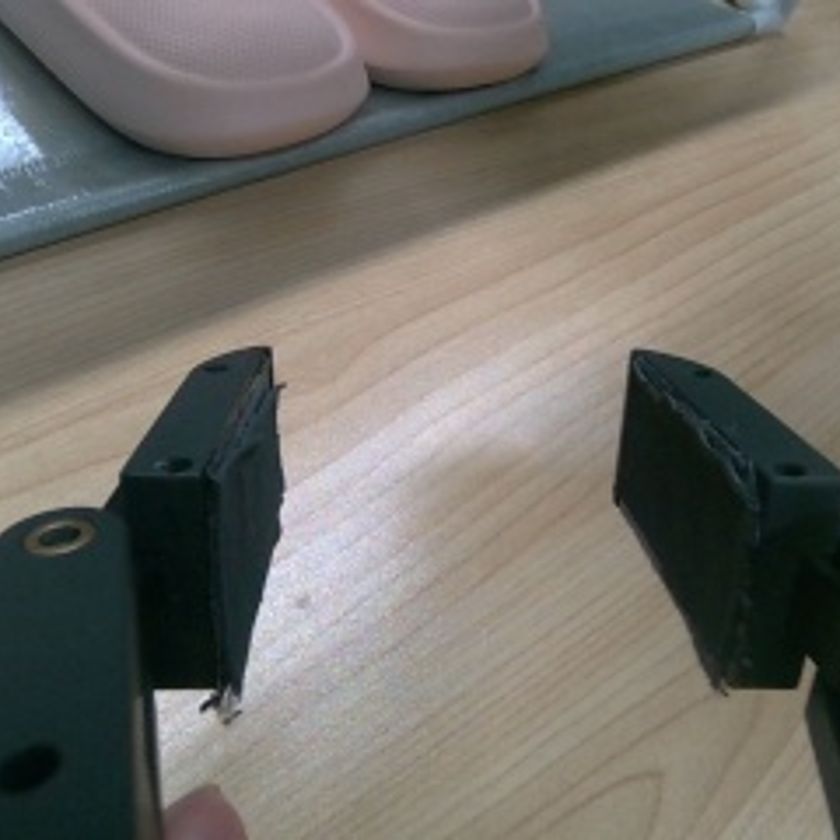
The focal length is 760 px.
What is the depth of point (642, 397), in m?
0.106
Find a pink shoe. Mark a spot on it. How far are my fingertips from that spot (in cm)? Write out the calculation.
Where the fingertips would meet: pixel (470, 433), depth: about 11.2 cm
Pink shoe: pixel (218, 78), depth: about 21.3 cm
Forward = object depth - fingertip depth = 21.3 - 11.2 = 10.1 cm
Right of the fingertips: about -6.2 cm
Down from the fingertips: about -9.8 cm
Total distance = sqrt(forward^2 + right^2 + down^2) = sqrt(10.1^2 + (-6.2)^2 + (-9.8)^2) = 15.4 cm
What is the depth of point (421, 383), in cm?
21.1
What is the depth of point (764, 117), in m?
0.341
